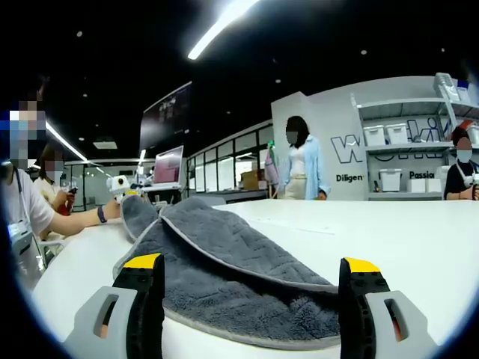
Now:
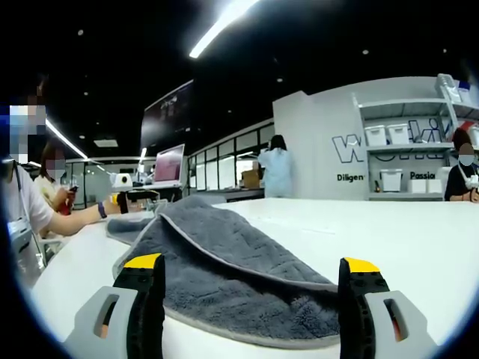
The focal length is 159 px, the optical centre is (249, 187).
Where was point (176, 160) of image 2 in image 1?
[175, 162]
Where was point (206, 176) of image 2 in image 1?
[206, 177]
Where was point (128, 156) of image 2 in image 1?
[127, 158]
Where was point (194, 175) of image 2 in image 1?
[194, 177]
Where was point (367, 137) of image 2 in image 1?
[365, 137]
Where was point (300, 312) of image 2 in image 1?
[299, 313]
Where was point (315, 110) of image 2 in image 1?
[314, 111]
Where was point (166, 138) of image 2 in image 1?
[165, 140]
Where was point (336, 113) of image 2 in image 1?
[335, 113]
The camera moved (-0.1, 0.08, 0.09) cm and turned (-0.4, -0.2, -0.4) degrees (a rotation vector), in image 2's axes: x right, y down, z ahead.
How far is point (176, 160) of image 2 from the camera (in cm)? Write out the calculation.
Same point in image 1: (175, 162)
Lens distortion: too large to triangulate
Depth by eye ≈ 90.3 cm
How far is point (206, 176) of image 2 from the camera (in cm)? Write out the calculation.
Same point in image 1: (206, 177)
Lens distortion: small
Without the rotation = (206, 177) rotated by (0.4, 0.2, 0.4) degrees = (207, 176)
Parallax in x = 207 - 206 = 1 px, too small to triangulate
Depth by eye ≈ 592.1 cm
